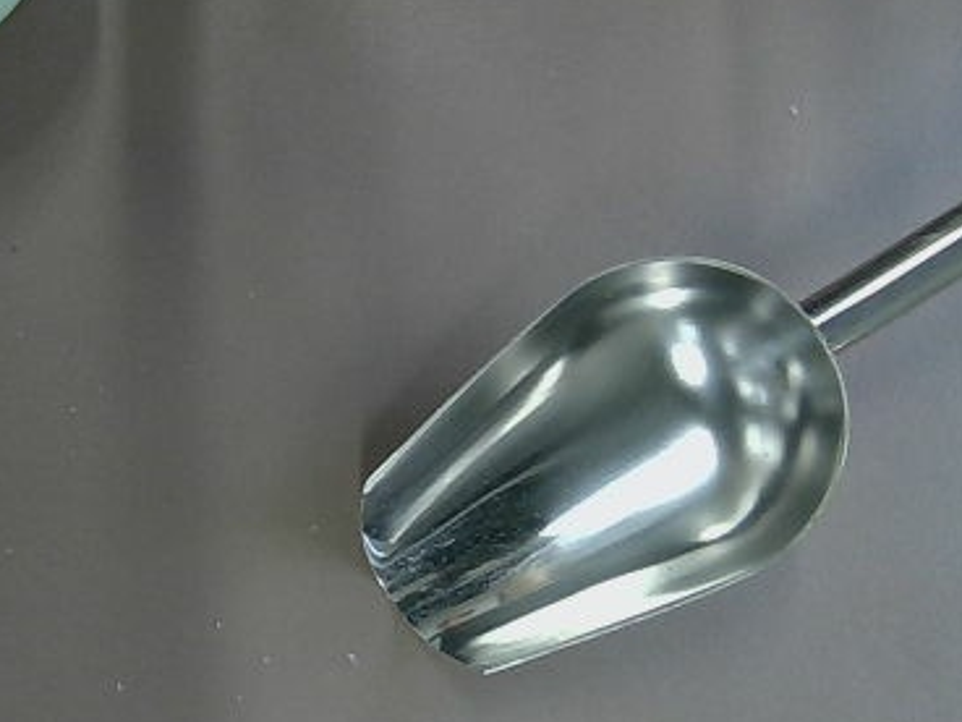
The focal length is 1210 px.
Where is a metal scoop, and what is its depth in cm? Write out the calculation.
Position in the image: (649, 440)
Edge pixels: (662, 259), (837, 474)
Apparent span = √((837 - 662)² + (474 - 259)²) = 277 px
Real span ≈ 7.9 cm
Depth = focal length × real span / apparent span = 1210 × 7.9 / 277 = 34.5 cm
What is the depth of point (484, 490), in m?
0.37
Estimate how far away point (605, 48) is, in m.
0.39
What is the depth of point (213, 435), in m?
0.39
